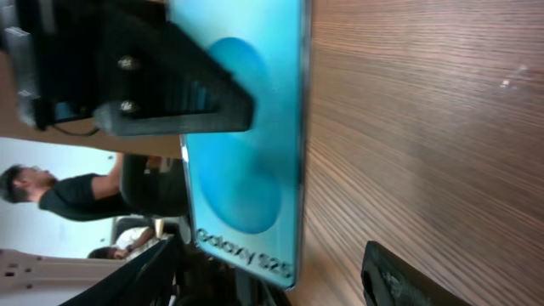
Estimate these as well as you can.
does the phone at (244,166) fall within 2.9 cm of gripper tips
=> No.
